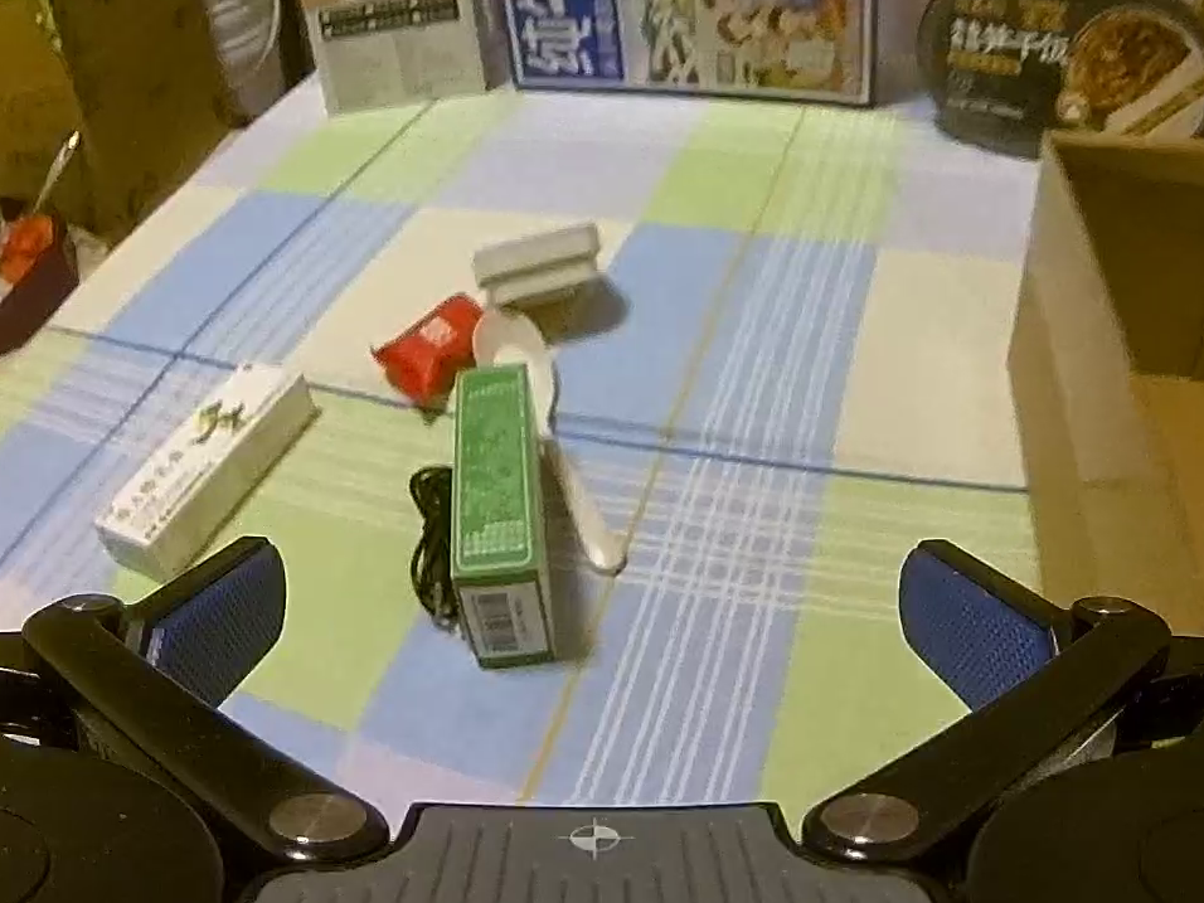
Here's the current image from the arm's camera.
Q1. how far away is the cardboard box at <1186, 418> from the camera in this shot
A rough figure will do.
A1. Roughly 0.39 meters.

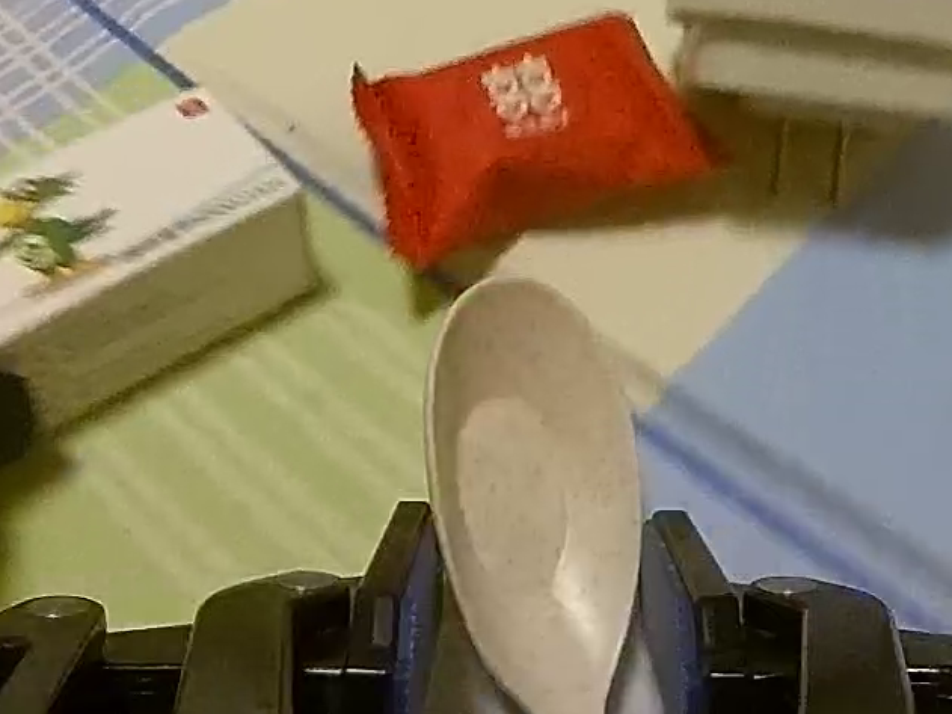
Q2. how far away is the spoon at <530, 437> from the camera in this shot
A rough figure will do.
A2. Roughly 0.15 meters.

